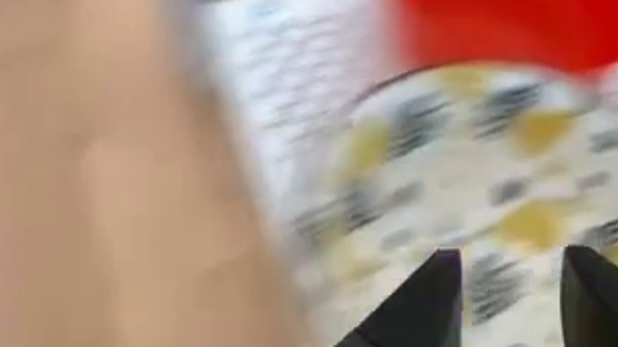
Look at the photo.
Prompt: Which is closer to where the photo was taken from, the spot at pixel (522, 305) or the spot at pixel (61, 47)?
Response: spot at pixel (522, 305)

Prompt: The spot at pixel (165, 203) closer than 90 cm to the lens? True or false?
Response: True

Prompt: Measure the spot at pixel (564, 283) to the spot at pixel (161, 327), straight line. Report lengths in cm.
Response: 29

